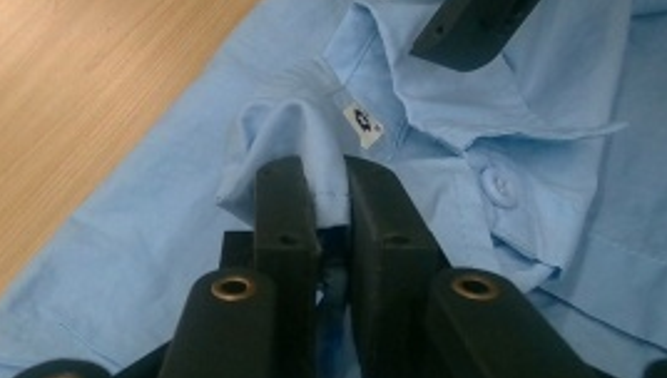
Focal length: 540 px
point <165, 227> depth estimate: 18.0 cm
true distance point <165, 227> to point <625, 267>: 14.1 cm
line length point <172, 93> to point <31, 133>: 7.0 cm
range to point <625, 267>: 16.6 cm
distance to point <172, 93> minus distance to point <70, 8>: -4.8 cm
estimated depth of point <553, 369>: 5.9 cm
